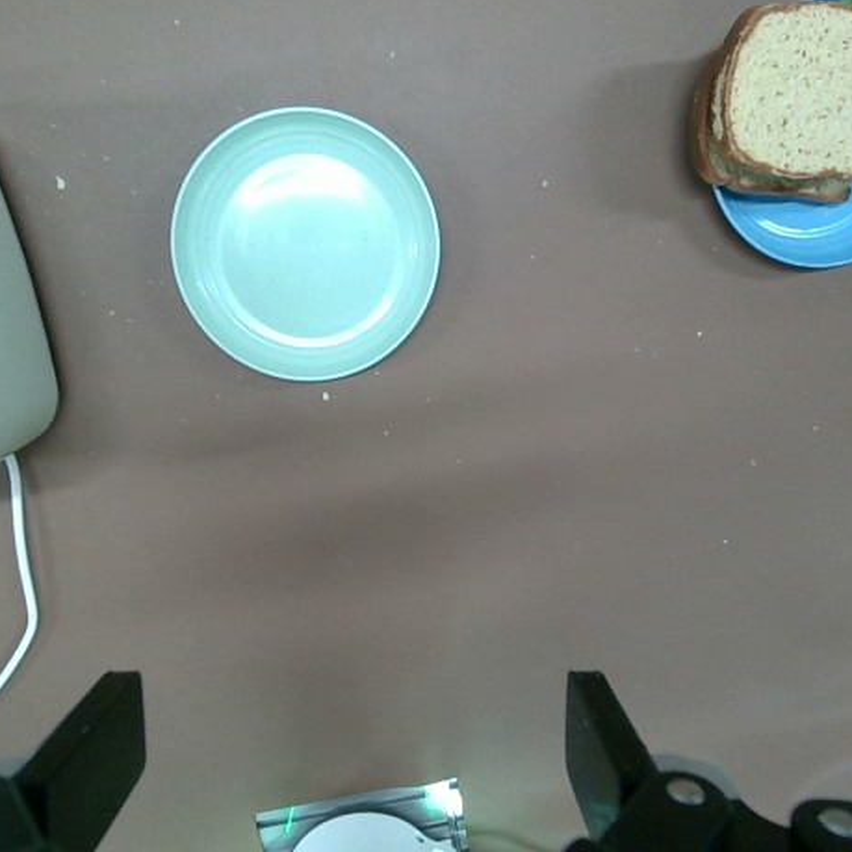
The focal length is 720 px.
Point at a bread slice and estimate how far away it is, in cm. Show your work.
Position in the image: (808, 91)
Edge pixels: (808, 177), (822, 3)
Size in pixels = sqrt((822 - 808)**2 + (177 - 3)**2) = 175 px
True size ~ 11.3 cm
Depth = focal length * true size / size in pixels = 720 * 11.3 / 175 = 46.5 cm
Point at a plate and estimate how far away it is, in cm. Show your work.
Position in the image: (305, 229)
Edge pixels: (305, 108), (305, 379)
Size in pixels = 379 - 108 = 271 px
True size ~ 19.8 cm
Depth = focal length * true size / size in pixels = 720 * 19.8 / 271 = 52.6 cm
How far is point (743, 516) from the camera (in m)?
0.641
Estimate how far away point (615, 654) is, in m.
0.666
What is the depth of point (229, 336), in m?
0.553
